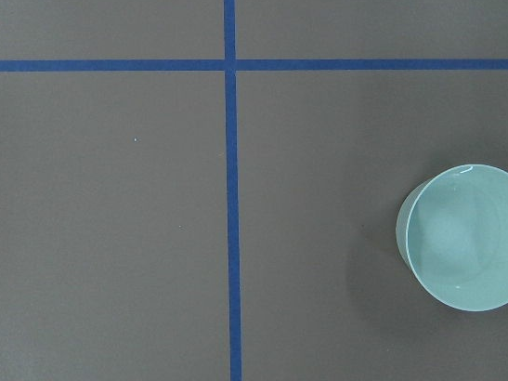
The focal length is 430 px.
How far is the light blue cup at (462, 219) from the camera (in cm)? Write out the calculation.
Real span ~ 12.3 cm
Edges: (462, 165), (462, 309)
Span in pixels = 309 - 165 = 144 px
Distance = focal length * real span / span in pixels = 430 * 12.3 / 144 = 36.7 cm
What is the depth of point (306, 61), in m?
0.403
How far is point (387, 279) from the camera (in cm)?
40.2
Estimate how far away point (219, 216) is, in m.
0.395
